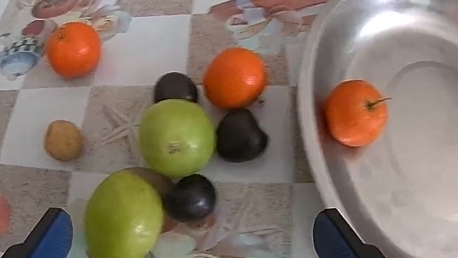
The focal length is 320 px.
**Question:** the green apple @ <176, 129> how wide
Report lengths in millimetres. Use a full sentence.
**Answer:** The real width of the green apple @ <176, 129> is roughly 36 millimetres.

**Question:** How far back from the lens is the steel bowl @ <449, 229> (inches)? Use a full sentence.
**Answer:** From where the picture was taken, the steel bowl @ <449, 229> is about 5.4 inches away.

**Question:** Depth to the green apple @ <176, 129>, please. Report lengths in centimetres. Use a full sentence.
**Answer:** Looking through the camera, the green apple @ <176, 129> is about 14.0 centimetres away.

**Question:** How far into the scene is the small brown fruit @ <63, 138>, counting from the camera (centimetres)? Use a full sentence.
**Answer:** The distance from the camera to the small brown fruit @ <63, 138> is 17.7 centimetres.

